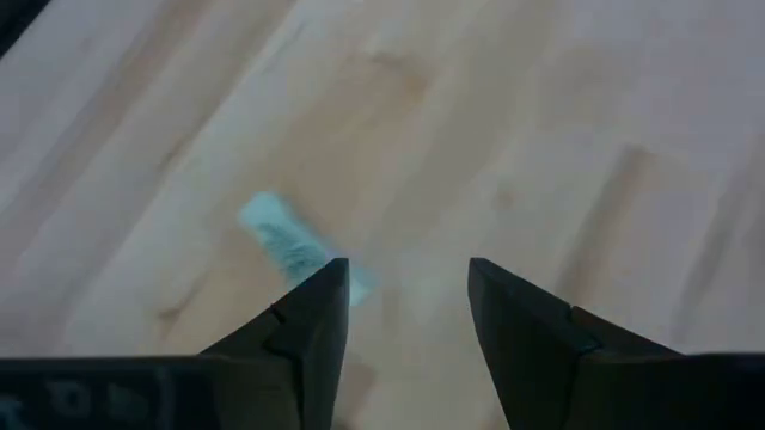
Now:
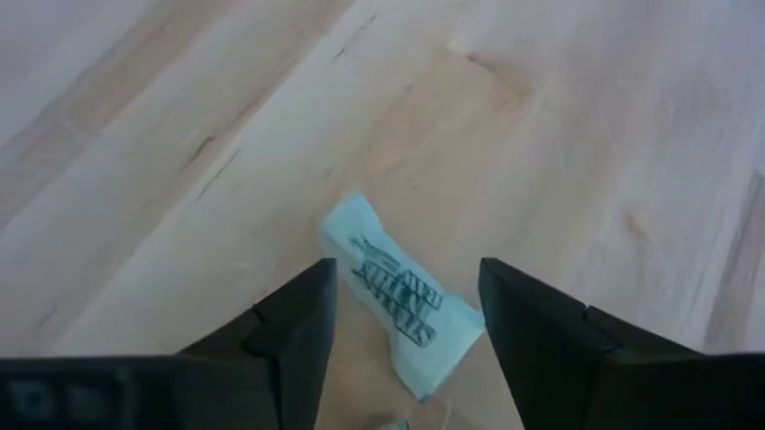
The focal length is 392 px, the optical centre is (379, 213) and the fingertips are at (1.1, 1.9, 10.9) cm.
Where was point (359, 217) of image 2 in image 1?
[267, 209]
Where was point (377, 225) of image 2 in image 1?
[283, 213]
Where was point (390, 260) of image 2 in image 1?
[292, 239]
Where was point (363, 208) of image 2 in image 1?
[271, 201]
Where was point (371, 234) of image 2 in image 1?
[277, 221]
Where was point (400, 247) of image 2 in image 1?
[303, 228]
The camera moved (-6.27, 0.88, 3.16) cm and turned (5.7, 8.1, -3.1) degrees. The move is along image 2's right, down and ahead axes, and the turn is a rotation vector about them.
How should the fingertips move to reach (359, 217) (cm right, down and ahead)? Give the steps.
In image 1: (267, 209)
Lens distortion: small
Without the rotation = (267, 209) rotated by (-5.7, -8.1, 3.1) degrees = (203, 241)
Disparity in x = 203 − 359 = -156 px
Pixels from centre = 203 − 379 = -176 px
Depth = (focal length × move right − pixels from centre × move ahead) / disparity = (392 × (-6.27) − (-176) × 3.16) / (-156) = (-2457.84 − (-556.16)) / (-156) = -1901.68 / (-156) = 12.2 cm
Right of the camera = (x − centre x) × depth / focal length = (359 − 379) × 12.2 / 392 = -0.6 cm
Down from the camera = (y − centre y) × depth / focal length = (217 − 213) × 12.2 / 392 = 0.1 cm
From the fingertips = (right, down, depth) − fingertips = (-0.6, 0.1, 12.2) − (1.1, 1.9, 10.9) = (-1.7, -1.8, 1.3) cm
Between the fingers? no
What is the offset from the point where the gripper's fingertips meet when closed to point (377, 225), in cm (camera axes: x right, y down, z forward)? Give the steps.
In image 1: (283, 213)
Lens distortion: small
Without the rotation = (283, 213) rotated by (-5.7, -8.1, 3.1) degrees = (220, 246)
Disparity in x = 220 − 377 = -157 px
Pixels from centre = 220 − 379 = -159 px
Depth = (focal length × move right − pixels from centre × move ahead) / disparity = (392 × (-6.27) − (-159) × 3.16) / (-157) = (-2457.84 − (-502.44)) / (-157) = -1955.4 / (-157) = 12.5 cm
Right of the camera = (x − centre x) × depth / focal length = (377 − 379) × 12.5 / 392 = -0.1 cm
Down from the camera = (y − centre y) × depth / focal length = (225 − 213) × 12.5 / 392 = 0.4 cm
From the fingertips = (right, down, depth) − fingertips = (-0.1, 0.4, 12.5) − (1.1, 1.9, 10.9) = (-1.2, -1.5, 1.6) cm
Between the fingers? no
